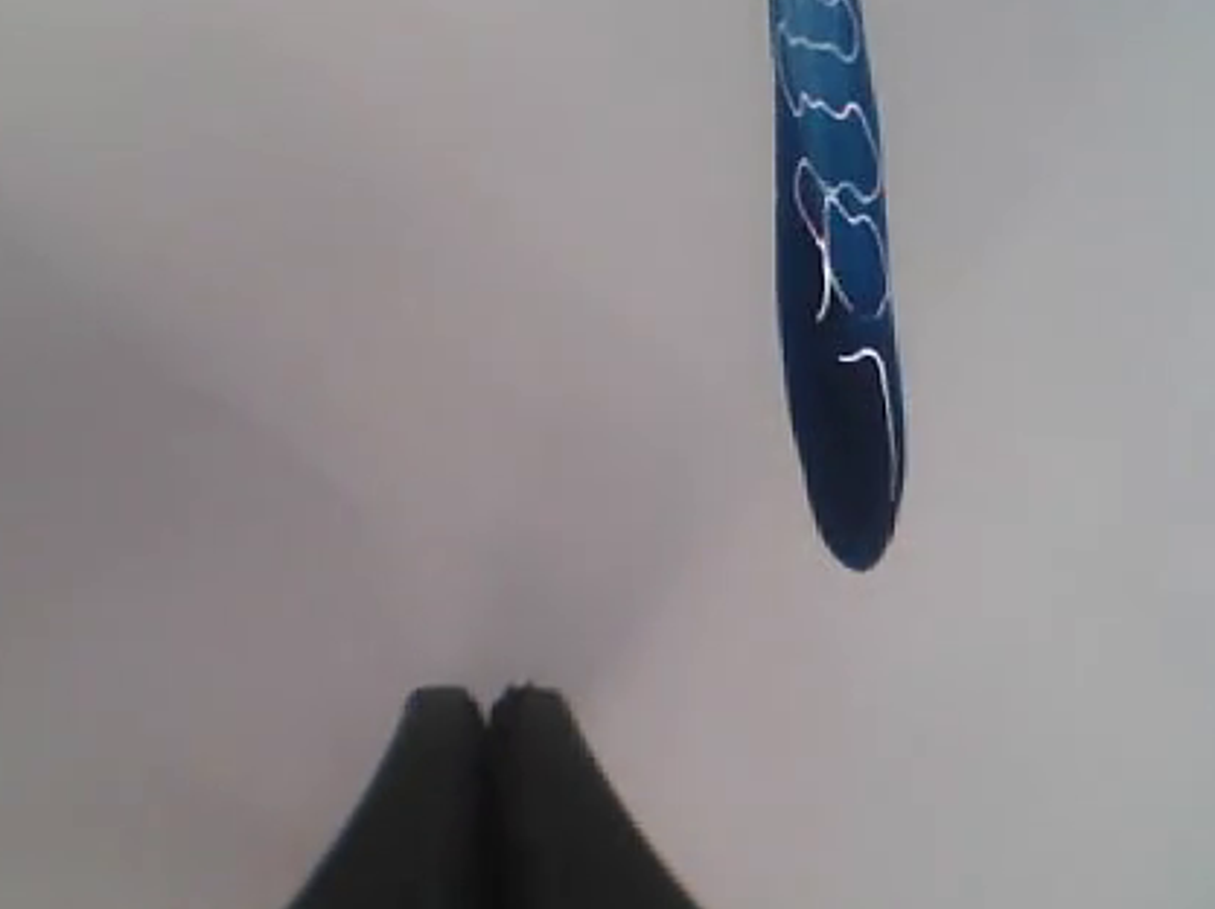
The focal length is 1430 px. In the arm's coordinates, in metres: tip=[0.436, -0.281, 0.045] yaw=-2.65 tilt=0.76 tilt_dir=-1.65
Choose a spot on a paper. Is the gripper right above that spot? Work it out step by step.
Paper: at (269, 304)
Going straight down, the gripper lands at: (392, 797)
Error right in the picture ≈ -0.014 m
Error up in the picture ≈ 0.047 m
Picture right, in the arm's axes = (cos(yaw), sin(yaw)) = (cos(-2.65), sin(-2.65)) = (-0.882, -0.472)
Picture up, in the arm's axes = (-sin(yaw), cos(yaw)) = (0.472, -0.882)
Move = error right · picture right + error up · picture up = -0.014 · (-0.882, -0.472) + 0.047 · (0.472, -0.882) = (0.035, -0.035) m
New position = tip + move = (0.436, -0.281) + (0.035, -0.035) = (0.471, -0.316) m
Length of the move = √(0.035² + (-0.035)²) = 0.049 m
Lined up (within 0.02 m)? 0.049 ≥ 0.02, so no
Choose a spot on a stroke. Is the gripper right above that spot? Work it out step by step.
Stroke: at (834, 217)
Going straight down, the gripper lands at: (392, 797)
Error right in the picture ≈ 0.057 m
Error up in the picture ≈ 0.069 m
Picture right, in the arm's axes = (cos(yaw), sin(yaw)) = (cos(-2.65), sin(-2.65)) = (-0.882, -0.472)
Picture up, in the arm's axes = (-sin(yaw), cos(yaw)) = (0.472, -0.882)
Move = error right · picture right + error up · picture up = 0.057 · (-0.882, -0.472) + 0.069 · (0.472, -0.882) = (-0.018, -0.088) m
New position = tip + move = (0.436, -0.281) + (-0.018, -0.088) = (0.418, -0.369) m
Length of the move = √((-0.018)² + (-0.088)²) = 0.090 m
Lined up (within 0.02 m)? 0.090 ≥ 0.02, so no
